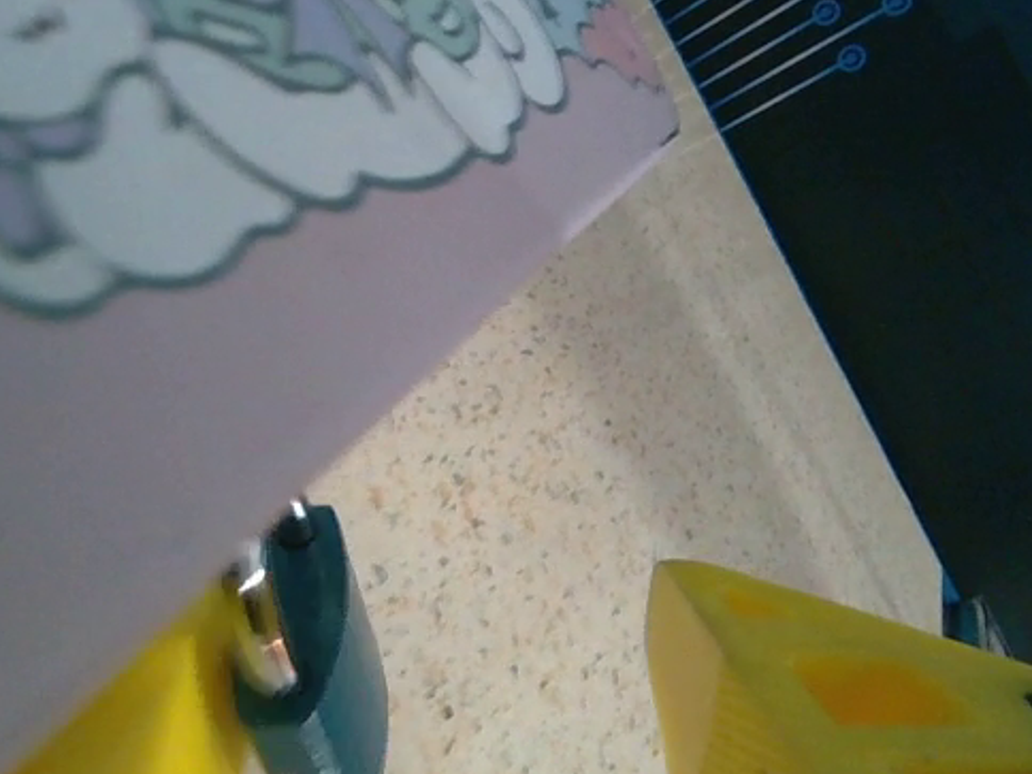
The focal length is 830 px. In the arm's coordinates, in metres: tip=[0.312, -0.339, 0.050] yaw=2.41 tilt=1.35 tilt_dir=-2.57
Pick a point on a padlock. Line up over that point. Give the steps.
Padlock: at (310, 651)
Going straight down, the gripper lands at: (233, 675)
Error right in the image ≈ -0.015 m, after correcting for the viewing angle (in raw pixels, the point is right of the landing spot)
Error up in the image ≈ -0.008 m, after correcting for the viewing angle (in raw pixels, the point is above the landing spot)
Image right, in the arm's axes = (cos(yaw), sin(yaw)) = (cos(2.41), sin(2.41)) = (-0.744, 0.668)
Image up, in the arm's axes = (-sin(yaw), cos(yaw)) = (-0.668, -0.744)
Move = error right × image right + error up × image up = -0.015 × (-0.744, 0.668) + (-0.008) × (-0.668, -0.744) = (0.017, -0.004) m
New position = tip + move = (0.312, -0.339) + (0.017, -0.004) = (0.329, -0.343) m
Distance to move = √(0.017² + (-0.004)²) = 0.017 m
Already lined up (within 0.02 m)? 0.017 < 0.02, so yes
